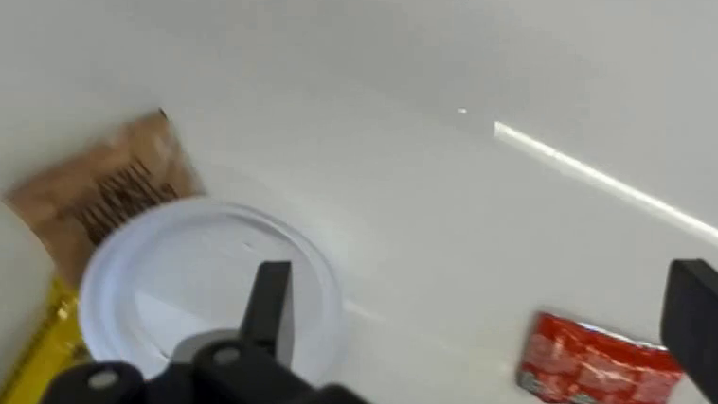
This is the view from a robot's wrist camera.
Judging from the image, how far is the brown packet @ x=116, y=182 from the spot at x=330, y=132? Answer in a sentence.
They're about 3.0 inches apart.
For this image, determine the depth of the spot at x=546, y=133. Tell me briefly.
Looks like 9.9 inches.
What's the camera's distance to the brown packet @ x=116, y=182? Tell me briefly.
Estimated at 9.5 inches.
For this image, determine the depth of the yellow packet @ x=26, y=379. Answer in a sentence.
I'd estimate 10.1 inches.
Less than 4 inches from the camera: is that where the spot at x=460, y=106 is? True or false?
false
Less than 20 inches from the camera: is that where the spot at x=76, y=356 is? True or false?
true
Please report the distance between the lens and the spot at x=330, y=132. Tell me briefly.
Looks like 9.8 inches.
